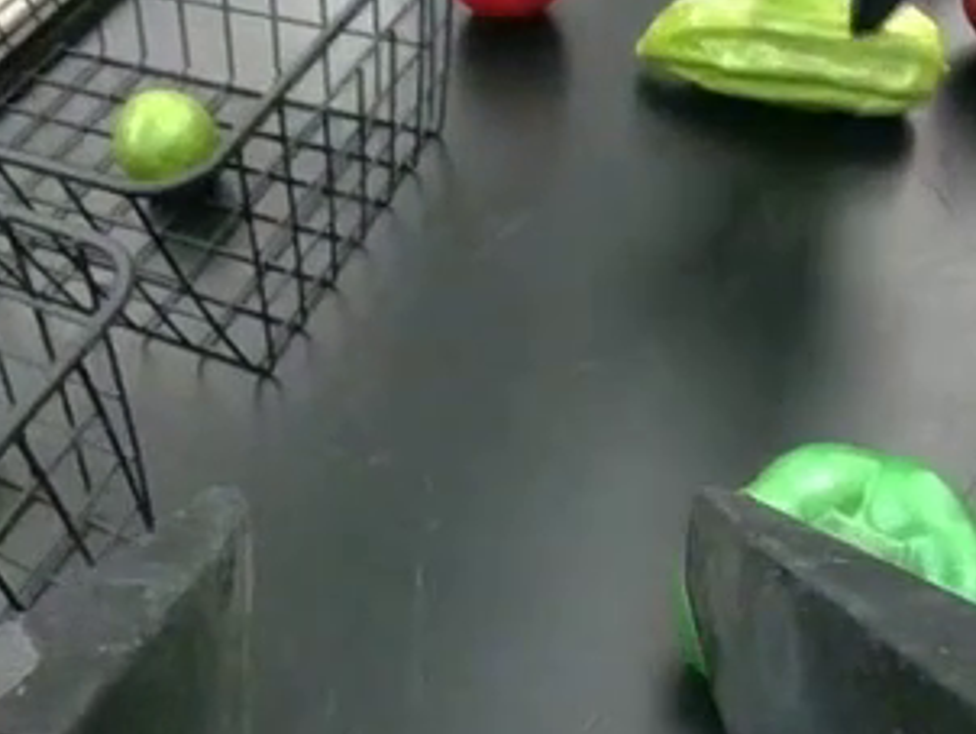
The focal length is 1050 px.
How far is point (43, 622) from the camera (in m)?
0.075
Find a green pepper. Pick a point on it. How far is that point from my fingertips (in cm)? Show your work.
Where the fingertips would meet: pixel (474, 532), depth ≈ 11.0 cm
Green pepper: pixel (751, 37), depth ≈ 44.4 cm
Ahead = object depth - fingertip depth = 44.4 - 11.0 = 33.4 cm
Right of the fingertips ≈ 14.9 cm
Down from the fingertips ≈ -15.2 cm
Straight-line distance = sqrt(ahead^2 + right^2 + down^2) = sqrt(33.4^2 + 14.9^2 + (-15.2)^2) = 39.6 cm
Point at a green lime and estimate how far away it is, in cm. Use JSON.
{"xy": [163, 140], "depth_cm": 45.3}
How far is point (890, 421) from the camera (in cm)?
36.0
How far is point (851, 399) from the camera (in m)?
0.368
